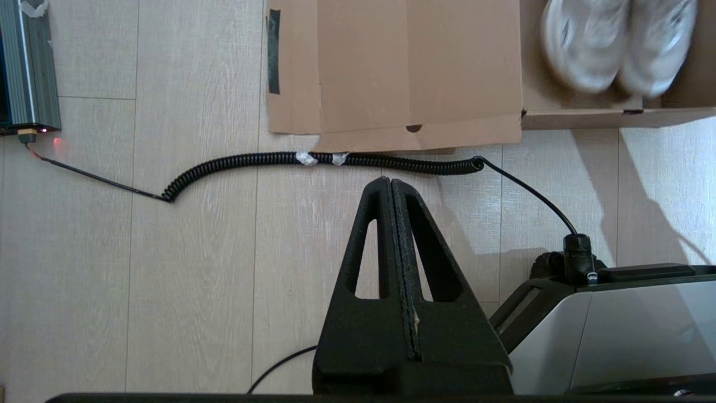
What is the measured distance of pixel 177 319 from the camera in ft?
2.030

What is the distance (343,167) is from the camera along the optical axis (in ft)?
2.023

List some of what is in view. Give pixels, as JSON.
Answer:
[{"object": "coiled cable", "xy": [335, 162]}]

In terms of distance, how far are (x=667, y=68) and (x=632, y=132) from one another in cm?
11.0

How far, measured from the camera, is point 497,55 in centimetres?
50.7

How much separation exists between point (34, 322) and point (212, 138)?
44.7cm

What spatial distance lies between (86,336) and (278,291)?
344mm

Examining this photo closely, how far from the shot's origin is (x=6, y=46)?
54.2 centimetres

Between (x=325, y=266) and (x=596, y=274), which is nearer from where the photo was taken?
(x=596, y=274)

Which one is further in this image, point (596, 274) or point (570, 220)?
point (570, 220)

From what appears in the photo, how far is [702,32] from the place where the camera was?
0.563 meters

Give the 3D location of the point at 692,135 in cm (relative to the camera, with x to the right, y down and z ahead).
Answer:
(58.8, -12.1, 62.5)

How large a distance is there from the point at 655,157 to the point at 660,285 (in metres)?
0.365

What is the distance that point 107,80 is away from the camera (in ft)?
1.994

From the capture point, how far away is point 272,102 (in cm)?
61.2

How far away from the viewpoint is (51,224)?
0.613m

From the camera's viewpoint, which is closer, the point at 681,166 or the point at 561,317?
the point at 561,317

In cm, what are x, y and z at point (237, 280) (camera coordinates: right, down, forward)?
(-20.7, 13.1, 61.8)
